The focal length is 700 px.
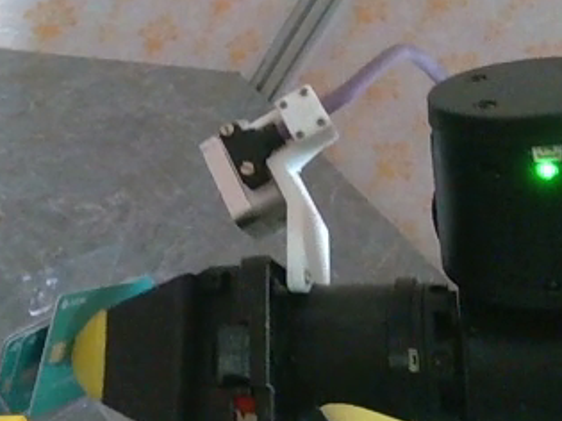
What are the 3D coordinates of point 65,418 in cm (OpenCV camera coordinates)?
(-11.7, 11.3, 37.1)

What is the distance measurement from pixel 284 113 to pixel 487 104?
3.19 inches

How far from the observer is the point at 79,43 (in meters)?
0.70

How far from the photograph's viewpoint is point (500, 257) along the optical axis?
8.22 inches

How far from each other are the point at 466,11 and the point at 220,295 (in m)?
0.63

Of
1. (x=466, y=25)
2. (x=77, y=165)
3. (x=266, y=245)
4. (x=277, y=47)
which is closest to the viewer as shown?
(x=77, y=165)

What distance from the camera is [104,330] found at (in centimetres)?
26.5

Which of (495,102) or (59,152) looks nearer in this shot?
(495,102)

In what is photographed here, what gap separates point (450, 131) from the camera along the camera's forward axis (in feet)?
0.67

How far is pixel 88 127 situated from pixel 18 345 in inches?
14.64

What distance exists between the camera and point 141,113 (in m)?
0.69

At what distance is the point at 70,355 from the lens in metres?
0.28

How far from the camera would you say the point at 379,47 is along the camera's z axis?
2.812 ft

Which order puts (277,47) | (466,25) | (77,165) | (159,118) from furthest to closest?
1. (277,47)
2. (466,25)
3. (159,118)
4. (77,165)

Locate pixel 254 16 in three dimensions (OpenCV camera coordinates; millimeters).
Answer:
(-34, -238, 859)

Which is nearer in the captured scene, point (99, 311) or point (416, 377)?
point (416, 377)

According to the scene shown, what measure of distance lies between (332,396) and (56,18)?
55.0cm

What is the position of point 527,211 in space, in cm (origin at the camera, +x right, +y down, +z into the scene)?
(6.5, 0.0, 20.0)

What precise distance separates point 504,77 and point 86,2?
21.56 inches

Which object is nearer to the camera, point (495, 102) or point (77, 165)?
point (495, 102)

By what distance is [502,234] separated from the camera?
0.20 m

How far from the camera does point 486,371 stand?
0.22m

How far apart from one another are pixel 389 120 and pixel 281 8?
0.635ft
